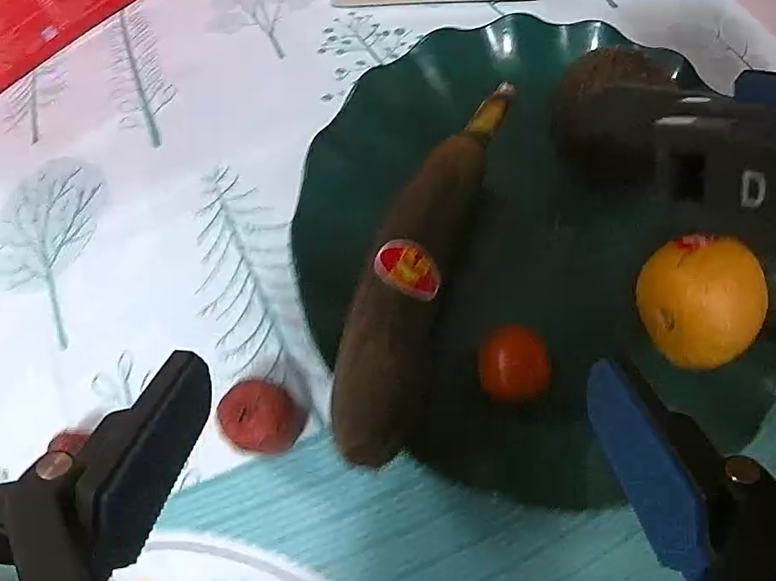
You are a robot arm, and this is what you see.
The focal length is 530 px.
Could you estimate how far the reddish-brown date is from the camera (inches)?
7.0 in
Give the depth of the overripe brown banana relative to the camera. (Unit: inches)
7.3 in
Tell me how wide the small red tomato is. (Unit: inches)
1.0 in
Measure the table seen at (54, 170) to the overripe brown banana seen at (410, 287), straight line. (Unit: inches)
9.5 in
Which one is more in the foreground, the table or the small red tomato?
the small red tomato
